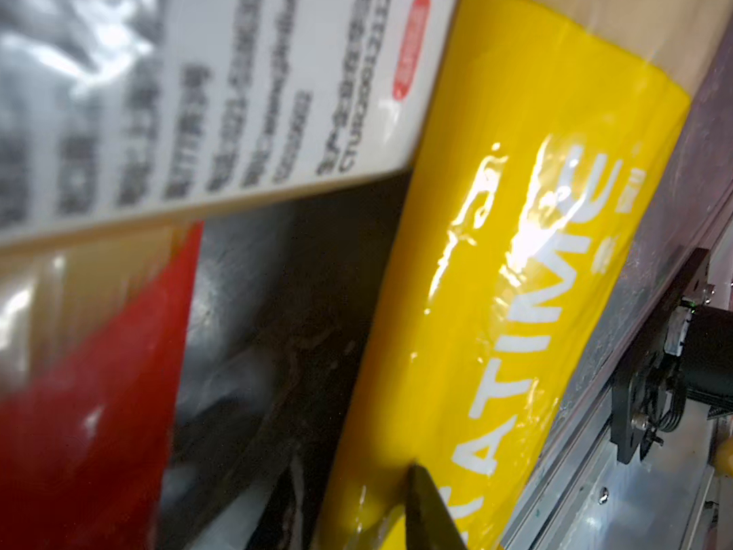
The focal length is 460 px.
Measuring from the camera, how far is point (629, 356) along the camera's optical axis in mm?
304

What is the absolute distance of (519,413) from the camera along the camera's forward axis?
98 mm

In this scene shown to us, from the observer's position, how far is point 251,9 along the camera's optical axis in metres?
0.043

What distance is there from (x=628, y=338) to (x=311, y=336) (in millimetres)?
270

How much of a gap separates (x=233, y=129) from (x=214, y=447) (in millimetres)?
70

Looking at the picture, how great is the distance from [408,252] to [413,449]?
3.7 cm

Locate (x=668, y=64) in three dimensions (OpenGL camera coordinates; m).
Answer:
(0.051, 0.033, -0.076)

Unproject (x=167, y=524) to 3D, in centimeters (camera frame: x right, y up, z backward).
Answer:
(-3.9, -4.5, -9.2)

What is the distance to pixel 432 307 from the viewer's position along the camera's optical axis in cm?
8.3

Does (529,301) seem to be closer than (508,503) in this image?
Yes

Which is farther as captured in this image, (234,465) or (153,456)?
(234,465)

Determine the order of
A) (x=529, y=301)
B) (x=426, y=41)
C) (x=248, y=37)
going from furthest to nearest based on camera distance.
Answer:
1. (x=529, y=301)
2. (x=426, y=41)
3. (x=248, y=37)

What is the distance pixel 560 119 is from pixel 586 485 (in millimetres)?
282

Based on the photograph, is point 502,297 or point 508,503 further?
point 508,503

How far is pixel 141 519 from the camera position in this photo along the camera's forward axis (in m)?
0.071

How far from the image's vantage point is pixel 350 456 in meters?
0.097

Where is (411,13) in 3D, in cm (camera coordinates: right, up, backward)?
(0.6, 3.3, -5.9)

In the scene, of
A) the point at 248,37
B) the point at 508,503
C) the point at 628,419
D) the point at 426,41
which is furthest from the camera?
the point at 628,419

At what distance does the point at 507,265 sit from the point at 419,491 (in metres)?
0.042

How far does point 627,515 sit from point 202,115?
453 mm

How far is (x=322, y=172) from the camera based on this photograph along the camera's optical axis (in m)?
0.060

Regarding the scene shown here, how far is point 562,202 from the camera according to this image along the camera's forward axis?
79 millimetres

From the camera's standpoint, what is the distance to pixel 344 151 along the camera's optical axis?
6.1 centimetres
